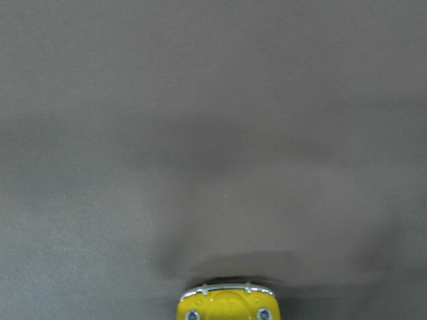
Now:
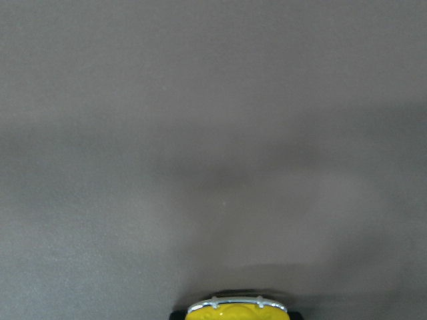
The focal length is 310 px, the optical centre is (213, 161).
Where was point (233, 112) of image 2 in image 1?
[236, 109]
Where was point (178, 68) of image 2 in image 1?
[184, 67]
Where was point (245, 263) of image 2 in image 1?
[245, 253]
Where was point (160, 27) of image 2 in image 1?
[168, 28]
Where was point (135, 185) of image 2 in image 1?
[142, 178]
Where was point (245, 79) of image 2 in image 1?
[249, 78]
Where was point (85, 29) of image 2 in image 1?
[96, 29]
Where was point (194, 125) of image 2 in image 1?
[199, 121]
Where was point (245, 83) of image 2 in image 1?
[248, 82]
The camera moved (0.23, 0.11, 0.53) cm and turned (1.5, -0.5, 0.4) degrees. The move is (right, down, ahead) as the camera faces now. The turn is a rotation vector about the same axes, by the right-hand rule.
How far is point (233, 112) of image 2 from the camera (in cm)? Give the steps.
Same point in image 1: (236, 109)
Lens distortion: small
Corrected for the turn = (236, 109) rotated by (-1.5, 0.5, -0.4) degrees = (238, 117)
Disparity in x = 238 − 233 = 5 px, too small to triangulate
Estimated depth ≈ 10.5 cm
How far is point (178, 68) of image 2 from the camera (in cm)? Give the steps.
Same point in image 1: (184, 67)
Lens distortion: small
Corrected for the turn = (184, 67) rotated by (-1.5, 0.5, -0.4) degrees = (186, 76)
Disparity in x = 186 − 178 = 8 px, too small to triangulate
Estimated depth ≈ 9.8 cm
